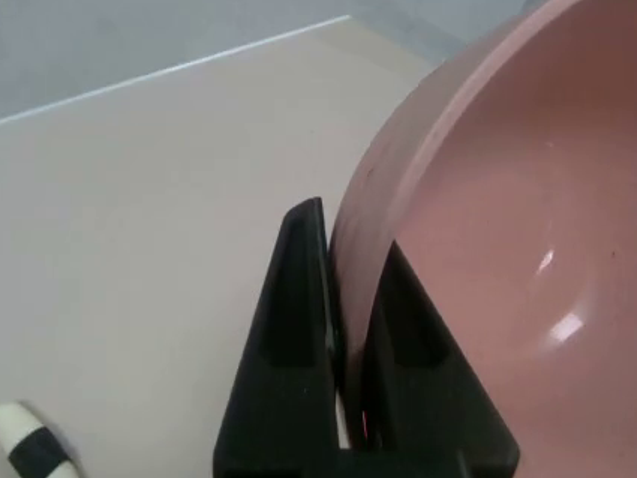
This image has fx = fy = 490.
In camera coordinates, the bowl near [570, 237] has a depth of 16 centimeters.
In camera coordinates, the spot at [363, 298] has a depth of 8 centimeters.
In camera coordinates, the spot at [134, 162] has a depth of 44 centimeters.
